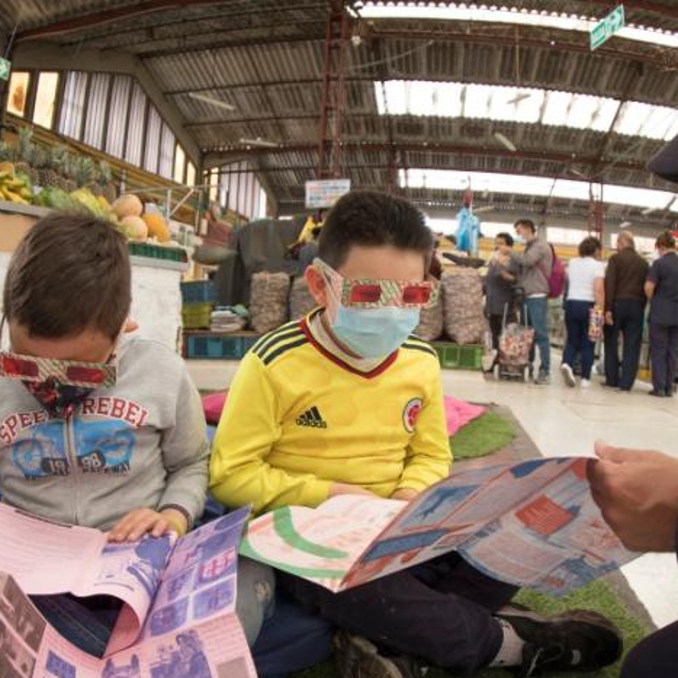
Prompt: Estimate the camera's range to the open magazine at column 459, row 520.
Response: 104.2 centimetres or so.

